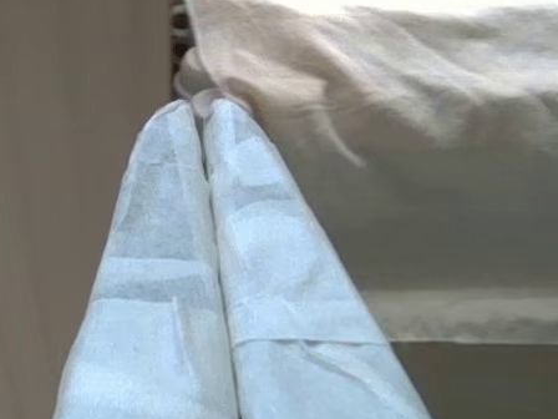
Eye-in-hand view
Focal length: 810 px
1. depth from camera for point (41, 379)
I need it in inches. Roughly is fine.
Looks like 32 inches.
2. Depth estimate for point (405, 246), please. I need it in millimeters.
About 846 millimeters.
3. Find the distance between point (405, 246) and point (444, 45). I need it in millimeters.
Around 201 millimeters.
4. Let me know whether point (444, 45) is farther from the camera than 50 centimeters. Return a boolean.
true
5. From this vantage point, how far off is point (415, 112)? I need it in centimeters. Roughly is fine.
80 centimeters, roughly.
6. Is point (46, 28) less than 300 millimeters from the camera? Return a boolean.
false
